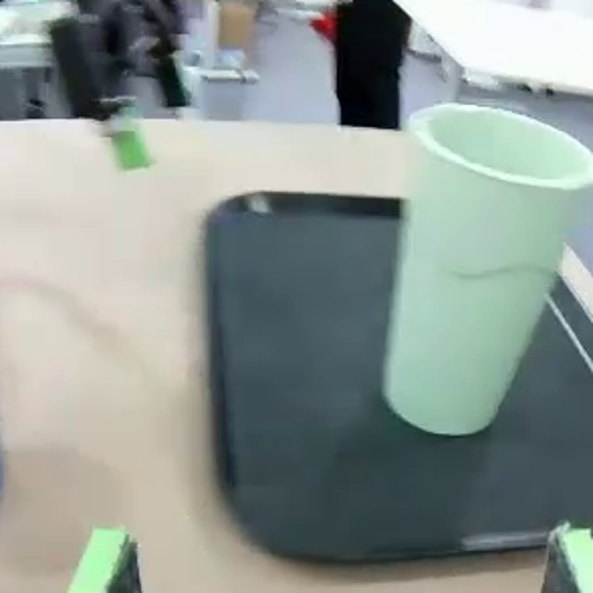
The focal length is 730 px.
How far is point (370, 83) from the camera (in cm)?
194.7
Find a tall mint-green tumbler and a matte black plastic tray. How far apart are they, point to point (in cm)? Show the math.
Tall mint-green tumbler: pixel (501, 188), depth ≈ 29.2 cm
Matte black plastic tray: pixel (329, 477), depth ≈ 36.3 cm
Offset across the image ≈ 14.9 cm
Depth offset = 36.3 - 29.2 = 7.1 cm
Distance = √(offset across the image² + depth offset²) = √(14.9² + 7.1²) = 16.5 cm
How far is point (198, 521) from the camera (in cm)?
33.4
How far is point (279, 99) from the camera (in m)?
3.000
